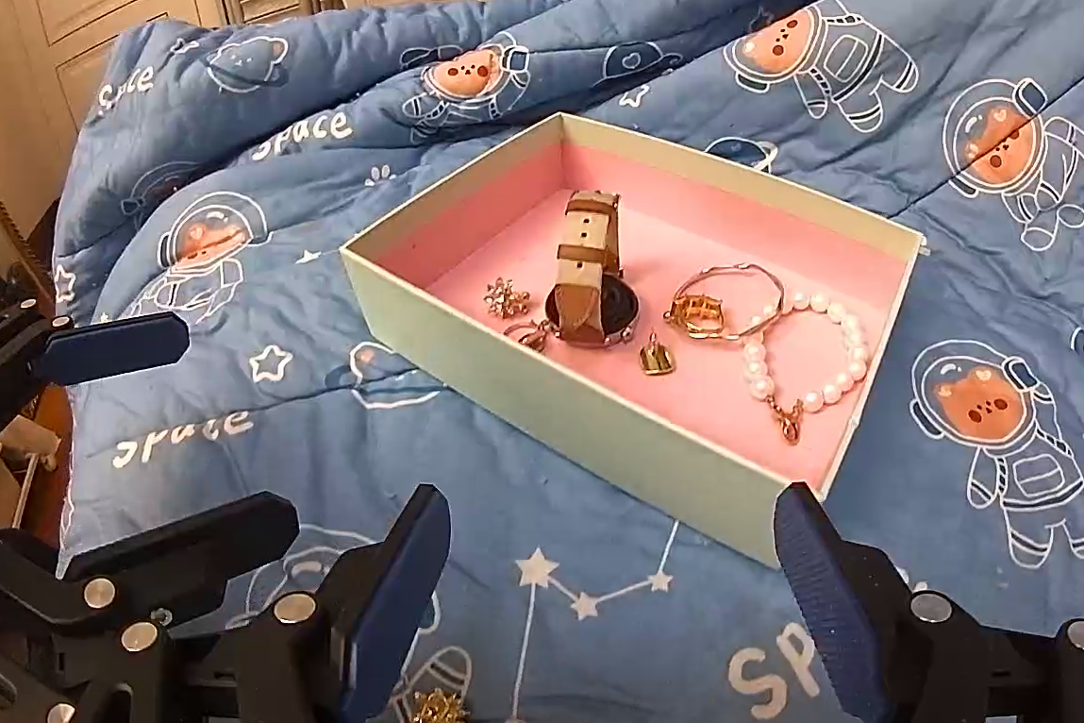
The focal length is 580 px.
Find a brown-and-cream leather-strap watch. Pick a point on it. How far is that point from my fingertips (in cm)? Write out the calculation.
Where the fingertips would meet: at (614, 497), depth ≈ 12.9 cm
Brown-and-cream leather-strap watch: at (588, 287), depth ≈ 21.0 cm
Forward = object depth - fingertip depth = 21.0 - 12.9 = 8.1 cm
Right of the fingertips ≈ -0.9 cm
Down from the fingertips ≈ -5.5 cm
Straight-line distance = sqrt(forward^2 + right^2 + down^2) = sqrt(8.1^2 + (-0.9)^2 + (-5.5)^2) = 9.8 cm
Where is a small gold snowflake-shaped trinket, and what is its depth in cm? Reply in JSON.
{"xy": [439, 716], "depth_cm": 13.6}
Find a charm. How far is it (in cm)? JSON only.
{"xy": [658, 359], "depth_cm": 23.9}
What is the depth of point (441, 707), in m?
0.14
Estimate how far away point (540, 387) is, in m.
0.18
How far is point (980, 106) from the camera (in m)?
0.26
